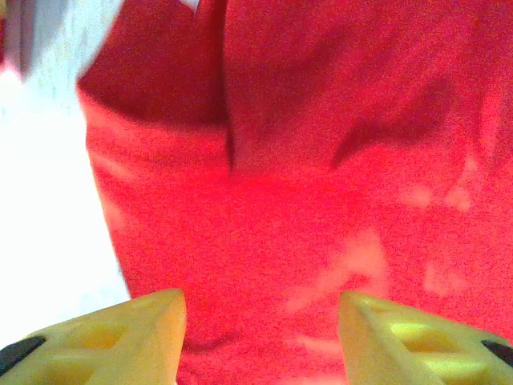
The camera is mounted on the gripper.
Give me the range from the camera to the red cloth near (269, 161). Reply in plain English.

Along the camera's viewing axis, the red cloth near (269, 161) is 16.4 cm out.

